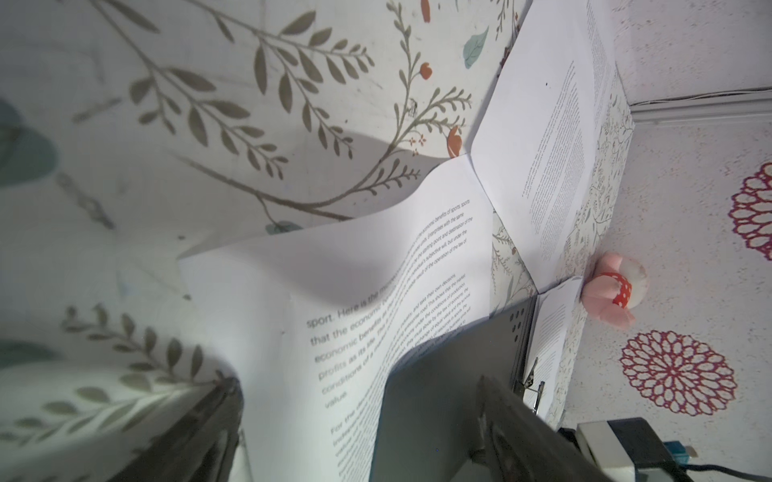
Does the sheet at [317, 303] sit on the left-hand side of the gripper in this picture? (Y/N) Y
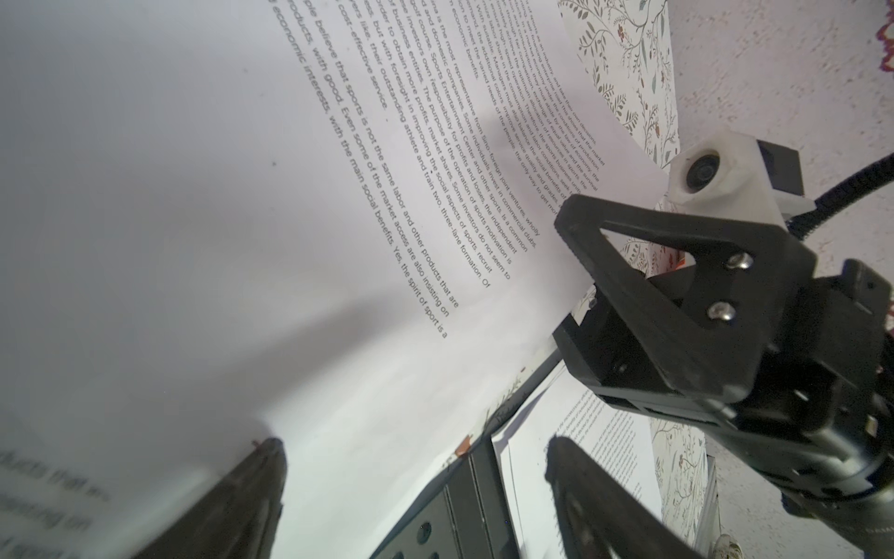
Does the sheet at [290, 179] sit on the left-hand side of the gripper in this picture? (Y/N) Y
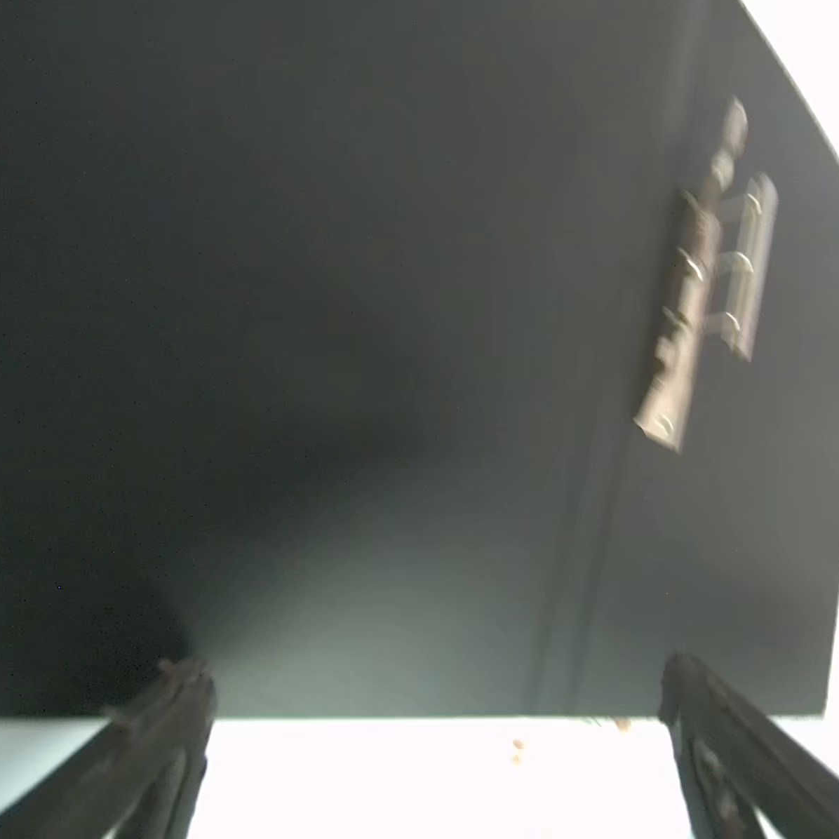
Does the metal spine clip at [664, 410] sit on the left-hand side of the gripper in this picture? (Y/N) N
